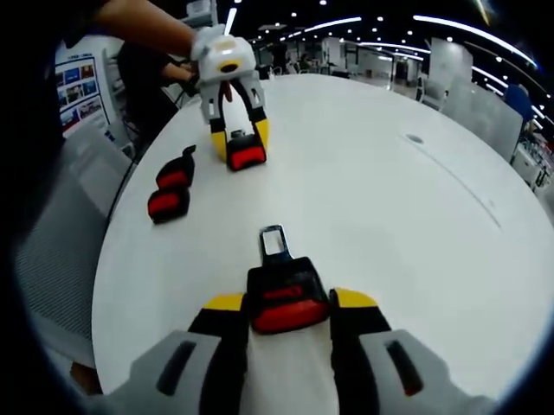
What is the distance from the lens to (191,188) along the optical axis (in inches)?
9.01

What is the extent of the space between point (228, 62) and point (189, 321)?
0.278 meters

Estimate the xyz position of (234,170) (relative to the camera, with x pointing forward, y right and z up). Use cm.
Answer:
(24.5, -7.0, 5.7)

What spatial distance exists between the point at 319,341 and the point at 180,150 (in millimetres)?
409

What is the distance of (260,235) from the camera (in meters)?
0.163

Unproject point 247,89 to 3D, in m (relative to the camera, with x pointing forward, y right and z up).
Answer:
(0.223, -0.055, 0.181)

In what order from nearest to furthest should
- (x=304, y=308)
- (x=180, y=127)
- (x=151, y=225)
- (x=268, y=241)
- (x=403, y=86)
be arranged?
(x=304, y=308), (x=268, y=241), (x=151, y=225), (x=180, y=127), (x=403, y=86)

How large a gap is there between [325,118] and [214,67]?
0.919 ft

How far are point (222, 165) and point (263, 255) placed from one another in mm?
172

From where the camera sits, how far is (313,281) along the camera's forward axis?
0.353 ft

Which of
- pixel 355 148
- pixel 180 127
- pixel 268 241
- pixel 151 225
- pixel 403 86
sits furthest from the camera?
pixel 403 86

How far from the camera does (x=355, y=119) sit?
0.364m

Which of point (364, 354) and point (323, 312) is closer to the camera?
point (364, 354)

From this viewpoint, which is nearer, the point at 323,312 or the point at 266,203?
the point at 323,312

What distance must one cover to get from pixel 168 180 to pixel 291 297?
0.711ft

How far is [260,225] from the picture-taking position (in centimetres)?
17.5

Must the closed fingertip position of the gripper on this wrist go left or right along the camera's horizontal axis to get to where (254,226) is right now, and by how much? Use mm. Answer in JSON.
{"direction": "left", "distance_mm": 32}

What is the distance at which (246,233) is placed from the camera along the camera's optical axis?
0.169 meters

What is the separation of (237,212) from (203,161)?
0.151 meters

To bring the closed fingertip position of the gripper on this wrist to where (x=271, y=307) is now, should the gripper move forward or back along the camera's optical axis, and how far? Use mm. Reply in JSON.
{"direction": "back", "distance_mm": 31}

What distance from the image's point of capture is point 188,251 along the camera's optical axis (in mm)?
159

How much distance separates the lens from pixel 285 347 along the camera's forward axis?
98mm

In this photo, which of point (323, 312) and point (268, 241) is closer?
point (323, 312)

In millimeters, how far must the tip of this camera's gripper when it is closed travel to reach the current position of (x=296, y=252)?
37

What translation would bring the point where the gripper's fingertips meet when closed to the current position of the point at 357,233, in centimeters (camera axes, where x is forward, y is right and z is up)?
(3.2, 6.4, 4.2)

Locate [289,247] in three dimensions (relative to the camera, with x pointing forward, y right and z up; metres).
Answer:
(0.155, 0.005, -0.031)

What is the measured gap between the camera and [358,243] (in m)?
0.150
